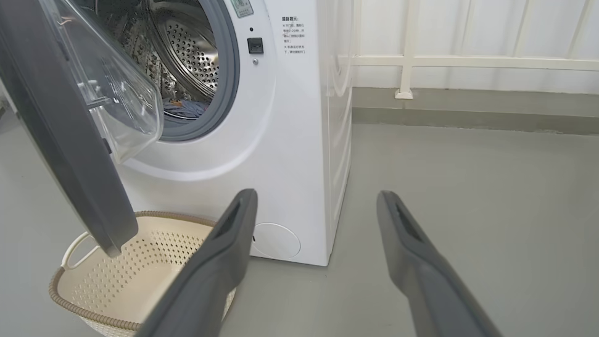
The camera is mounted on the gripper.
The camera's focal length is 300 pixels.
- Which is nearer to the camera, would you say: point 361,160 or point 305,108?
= point 305,108
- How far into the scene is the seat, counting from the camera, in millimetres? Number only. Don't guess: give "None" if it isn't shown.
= None
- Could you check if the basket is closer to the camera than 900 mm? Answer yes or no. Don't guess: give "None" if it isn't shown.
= Yes
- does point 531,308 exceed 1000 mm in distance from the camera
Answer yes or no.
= No
